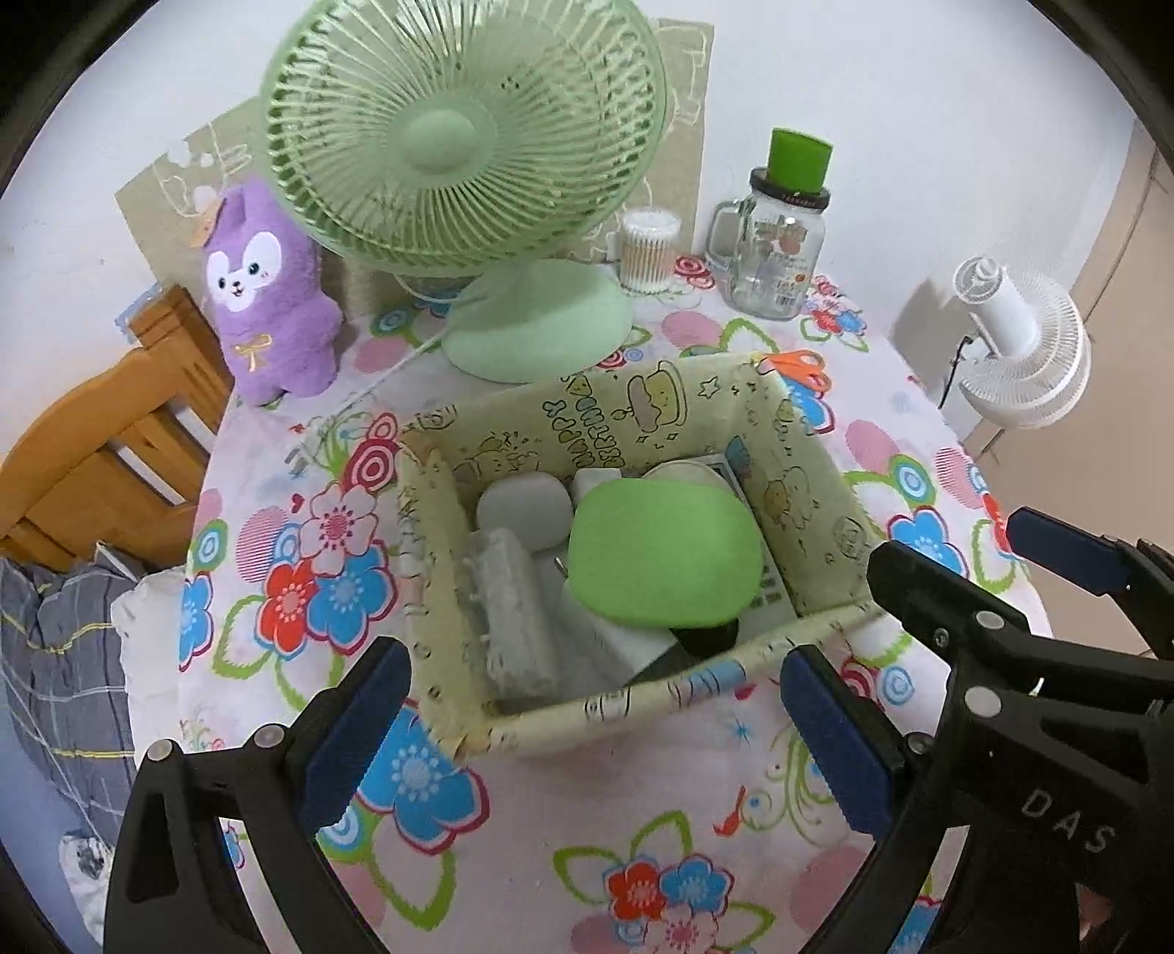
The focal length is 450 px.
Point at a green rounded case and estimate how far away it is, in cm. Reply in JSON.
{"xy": [665, 558], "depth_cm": 20.5}
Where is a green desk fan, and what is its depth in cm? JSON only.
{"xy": [470, 147], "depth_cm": 14.8}
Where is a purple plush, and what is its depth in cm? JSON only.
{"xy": [268, 287], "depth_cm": 26.8}
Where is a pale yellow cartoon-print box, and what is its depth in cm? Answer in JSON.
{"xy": [661, 401], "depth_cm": 23.4}
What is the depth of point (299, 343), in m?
0.312
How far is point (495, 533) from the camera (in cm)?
22.2
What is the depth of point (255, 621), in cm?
25.3
